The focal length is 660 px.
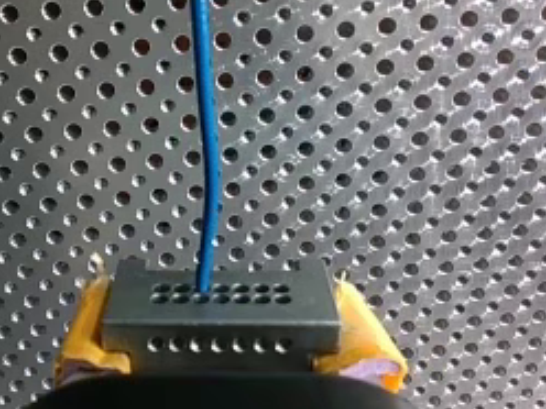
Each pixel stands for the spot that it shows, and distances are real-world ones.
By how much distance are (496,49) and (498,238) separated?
11.0cm

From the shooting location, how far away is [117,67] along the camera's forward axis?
0.32 metres

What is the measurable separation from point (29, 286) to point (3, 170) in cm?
7.1

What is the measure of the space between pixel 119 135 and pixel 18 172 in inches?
2.29

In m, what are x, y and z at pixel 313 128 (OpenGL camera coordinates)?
(0.021, 0.040, -0.350)

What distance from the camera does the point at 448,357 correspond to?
42.5cm

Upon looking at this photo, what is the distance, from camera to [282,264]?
384 millimetres

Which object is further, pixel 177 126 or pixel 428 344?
pixel 428 344

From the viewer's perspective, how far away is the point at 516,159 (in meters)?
0.37

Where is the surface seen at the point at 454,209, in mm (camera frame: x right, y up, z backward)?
(101, -3, -381)

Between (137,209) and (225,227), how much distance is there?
0.164 feet

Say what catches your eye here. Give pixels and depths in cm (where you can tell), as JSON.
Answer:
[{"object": "perforated metal table", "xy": [492, 148], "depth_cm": 36.7}, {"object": "dark grey rectangular connector", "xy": [221, 308]}]

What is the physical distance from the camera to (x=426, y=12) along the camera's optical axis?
331mm

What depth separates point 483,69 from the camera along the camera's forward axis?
348 mm

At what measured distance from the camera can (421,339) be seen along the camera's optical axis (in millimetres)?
423

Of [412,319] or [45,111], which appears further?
[412,319]

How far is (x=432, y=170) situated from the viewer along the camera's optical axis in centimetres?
36.9

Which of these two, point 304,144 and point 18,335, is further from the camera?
point 18,335
